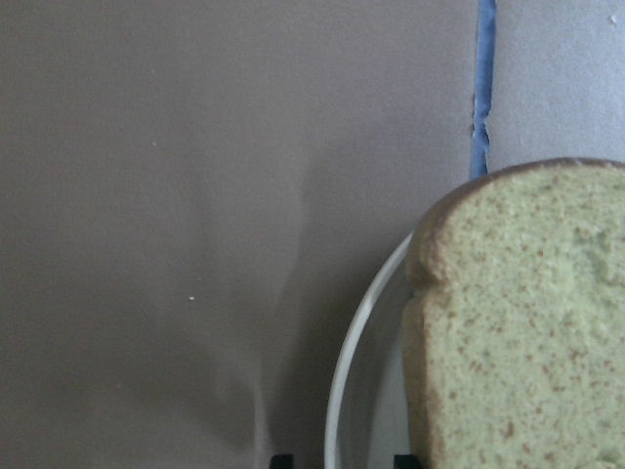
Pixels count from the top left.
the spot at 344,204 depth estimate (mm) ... 178
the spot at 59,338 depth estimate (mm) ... 144
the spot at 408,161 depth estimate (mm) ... 188
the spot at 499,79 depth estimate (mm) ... 203
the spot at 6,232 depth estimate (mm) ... 139
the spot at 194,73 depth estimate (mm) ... 157
